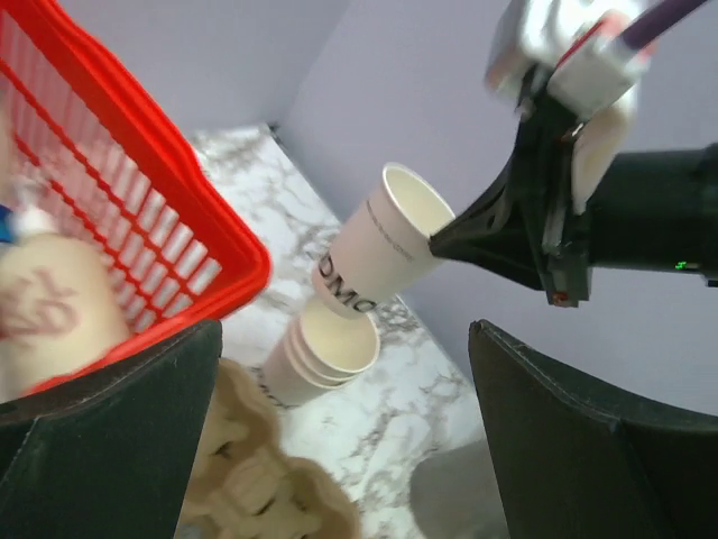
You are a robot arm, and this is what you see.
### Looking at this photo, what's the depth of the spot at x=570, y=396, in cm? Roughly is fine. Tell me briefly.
Roughly 8 centimetres from the viewpoint.

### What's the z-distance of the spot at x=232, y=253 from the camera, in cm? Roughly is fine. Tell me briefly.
About 29 centimetres from the camera.

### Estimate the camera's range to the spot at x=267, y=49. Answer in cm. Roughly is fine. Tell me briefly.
63 centimetres.

